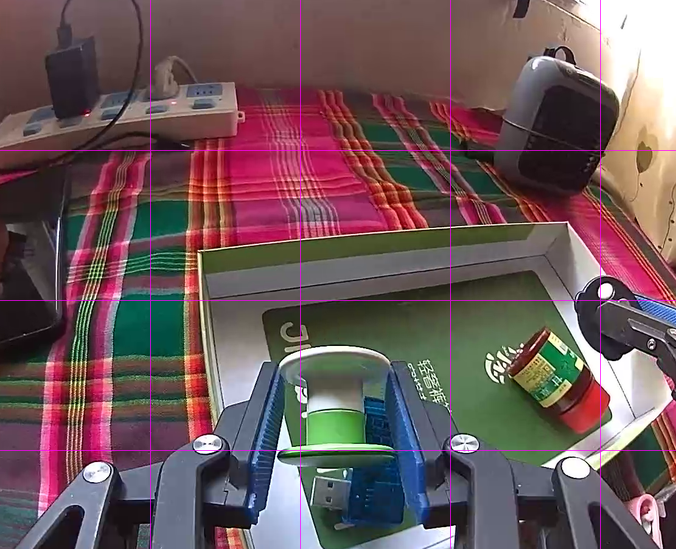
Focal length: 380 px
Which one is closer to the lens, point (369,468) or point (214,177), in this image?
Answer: point (369,468)
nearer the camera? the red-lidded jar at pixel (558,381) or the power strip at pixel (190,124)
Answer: red-lidded jar
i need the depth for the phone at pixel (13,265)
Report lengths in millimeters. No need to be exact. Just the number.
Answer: 160
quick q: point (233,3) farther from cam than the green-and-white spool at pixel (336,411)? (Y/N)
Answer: Y
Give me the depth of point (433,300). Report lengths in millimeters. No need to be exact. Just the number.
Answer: 209
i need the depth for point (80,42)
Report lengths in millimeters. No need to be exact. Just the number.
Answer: 215
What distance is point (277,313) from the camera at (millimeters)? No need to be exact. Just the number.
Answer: 185
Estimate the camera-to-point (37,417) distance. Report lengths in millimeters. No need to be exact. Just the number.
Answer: 123
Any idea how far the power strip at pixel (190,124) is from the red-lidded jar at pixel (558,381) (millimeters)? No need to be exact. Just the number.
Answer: 314
